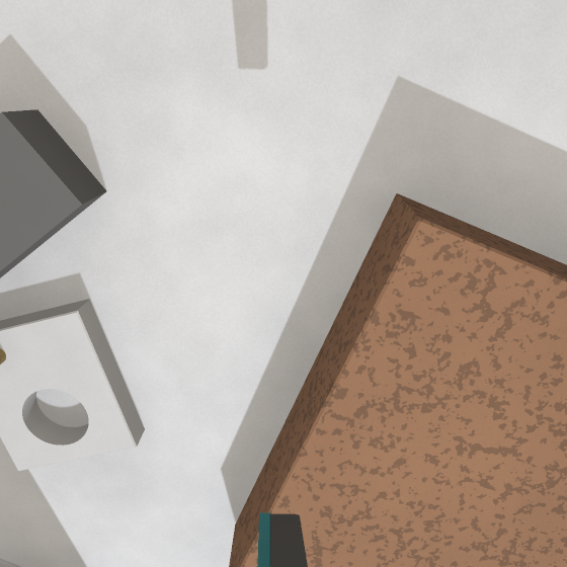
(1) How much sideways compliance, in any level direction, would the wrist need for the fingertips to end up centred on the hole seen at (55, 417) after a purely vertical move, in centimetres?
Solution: 6 centimeters.
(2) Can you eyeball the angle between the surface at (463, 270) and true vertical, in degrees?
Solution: 90 degrees.
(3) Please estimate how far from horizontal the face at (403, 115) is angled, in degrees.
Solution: 0 degrees.
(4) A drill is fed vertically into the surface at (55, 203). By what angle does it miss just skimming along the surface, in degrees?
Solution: 90 degrees.
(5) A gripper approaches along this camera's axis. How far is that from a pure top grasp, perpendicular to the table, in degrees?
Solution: 20 degrees.
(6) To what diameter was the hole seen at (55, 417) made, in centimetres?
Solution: 3 centimeters.
